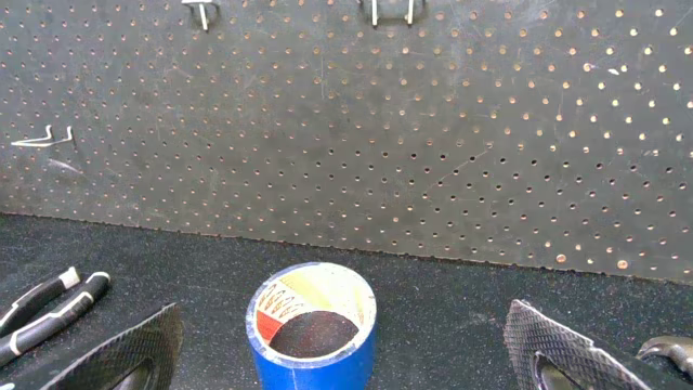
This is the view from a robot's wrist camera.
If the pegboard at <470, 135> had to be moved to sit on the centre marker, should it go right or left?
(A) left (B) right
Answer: A
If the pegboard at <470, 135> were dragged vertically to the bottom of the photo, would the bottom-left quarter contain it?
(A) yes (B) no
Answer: B
